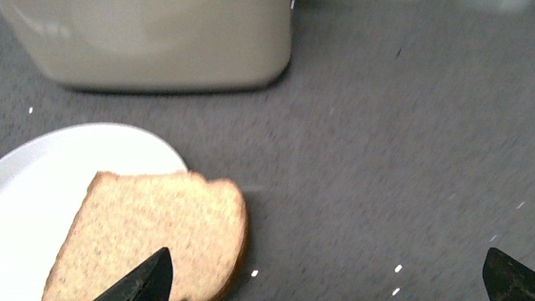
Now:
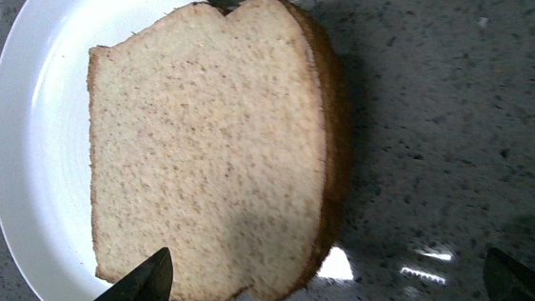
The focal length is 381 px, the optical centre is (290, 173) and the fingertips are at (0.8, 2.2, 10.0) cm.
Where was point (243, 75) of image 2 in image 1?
[208, 207]
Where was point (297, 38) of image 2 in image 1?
[238, 199]
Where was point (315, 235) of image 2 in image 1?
[230, 274]
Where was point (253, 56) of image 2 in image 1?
[216, 201]
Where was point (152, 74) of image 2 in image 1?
[149, 194]
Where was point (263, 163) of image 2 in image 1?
[209, 244]
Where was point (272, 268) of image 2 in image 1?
[203, 289]
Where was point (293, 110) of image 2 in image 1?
[230, 224]
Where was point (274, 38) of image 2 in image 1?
[228, 197]
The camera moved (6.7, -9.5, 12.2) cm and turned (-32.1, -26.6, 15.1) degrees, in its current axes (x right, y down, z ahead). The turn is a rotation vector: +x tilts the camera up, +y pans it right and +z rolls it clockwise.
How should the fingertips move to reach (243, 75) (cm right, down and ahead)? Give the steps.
Same point in image 1: (208, 207)
Lens distortion: small
Without the rotation = (208, 207) rotated by (32.1, 26.6, -15.1) degrees = (373, -26)
Shift in x = 373 - 243 = 130 px
Pixels from centre = 373 - 290 = 83 px
Depth = (focal length * move right - pixels from centre * move ahead) / shift = (381 * 6.7 - 83 * 12.2) / 130 = (2552.7 - 1012.6) / 130 = 1540.1 / 130 = 11.8 cm
Right of the camera = (x - centre x) * depth / focal length = (243 - 290) * 11.8 / 381 = -1.5 cm
Down from the camera = (y - centre y) * depth / focal length = (75 - 173) * 11.8 / 381 = -3.0 cm
Offset = (right, down, depth) - fingertips = (-1.5, -3.0, 11.8) - (0.8, 2.2, 10.0) = (-2.3, -5.2, 1.8) cm
Between the fingers? no
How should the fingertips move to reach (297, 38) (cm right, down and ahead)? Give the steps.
Same point in image 1: (238, 199)
Lens distortion: small
Without the rotation = (238, 199) rotated by (32.1, 26.6, -15.1) degrees = (405, -49)
Shift in x = 405 - 297 = 108 px
Pixels from centre = 405 - 290 = 115 px
Depth = (focal length * move right - pixels from centre * move ahead) / shift = (381 * 6.7 - 115 * 12.2) / 108 = (2552.7 - 1403) / 108 = 1149.7 / 108 = 10.6 cm
Right of the camera = (x - centre x) * depth / focal length = (297 - 290) * 10.6 / 381 = 0.2 cm
Down from the camera = (y - centre y) * depth / focal length = (38 - 173) * 10.6 / 381 = -3.8 cm
Offset = (right, down, depth) - fingertips = (0.2, -3.8, 10.6) - (0.8, 2.2, 10.0) = (-0.6, -6.0, 0.6) cm
Between the fingers? no
